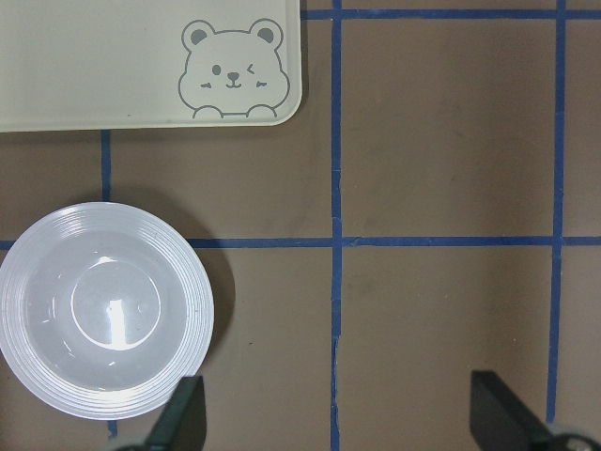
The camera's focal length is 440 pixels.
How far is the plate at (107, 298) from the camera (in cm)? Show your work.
Physical size ≈ 22.6 cm
Edges: (106, 203), (106, 419)
Apparent size = 419 − 203 = 216 px
Distance from the camera = focal length × physical size ÷ apparent size = 440 × 22.6 ÷ 216 = 46.0 cm
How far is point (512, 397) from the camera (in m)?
0.126
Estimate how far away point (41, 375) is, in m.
0.451
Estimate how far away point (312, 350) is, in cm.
48.0
